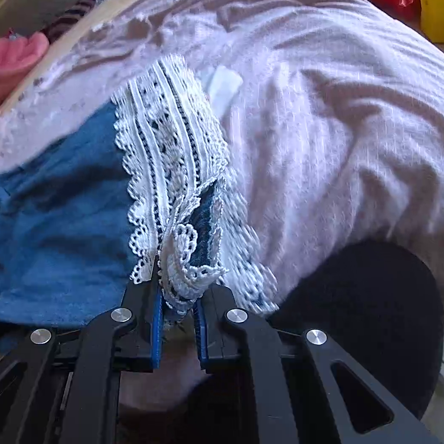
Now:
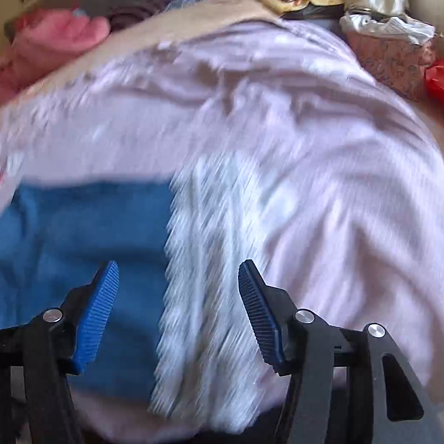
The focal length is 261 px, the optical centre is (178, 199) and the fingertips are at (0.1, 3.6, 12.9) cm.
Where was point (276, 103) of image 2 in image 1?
[202, 19]
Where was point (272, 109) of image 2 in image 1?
[199, 24]
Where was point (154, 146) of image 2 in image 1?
[101, 96]
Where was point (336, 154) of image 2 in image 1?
[270, 31]
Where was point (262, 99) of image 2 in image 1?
[188, 21]
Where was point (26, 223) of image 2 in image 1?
[0, 211]
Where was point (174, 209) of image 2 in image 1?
[119, 118]
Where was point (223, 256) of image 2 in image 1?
[173, 126]
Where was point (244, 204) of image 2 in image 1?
[181, 82]
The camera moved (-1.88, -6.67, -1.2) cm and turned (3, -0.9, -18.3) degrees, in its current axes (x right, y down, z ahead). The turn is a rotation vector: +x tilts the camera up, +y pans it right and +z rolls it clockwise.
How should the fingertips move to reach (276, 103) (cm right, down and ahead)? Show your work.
In image 1: (202, 19)
Lens distortion: too large to triangulate
Depth by eye: about 27.8 cm
Right of the camera: about 11.6 cm
Down from the camera: about -11.4 cm
Offset = (right, down, depth) - fingertips = (11.6, -11.4, 27.8) - (0.1, 3.6, 12.9) = (11.5, -15.0, 14.9) cm
If I closed now, would that point be between the fingertips? no
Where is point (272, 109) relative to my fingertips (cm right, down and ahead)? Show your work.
In image 1: (199, 24)
Lens distortion: too large to triangulate
Depth by eye: about 27.6 cm
Right of the camera: about 10.9 cm
Down from the camera: about -10.5 cm
Offset = (right, down, depth) - fingertips = (10.9, -10.5, 27.6) - (0.1, 3.6, 12.9) = (10.8, -14.1, 14.7) cm
If I closed now, would that point be between the fingertips? no
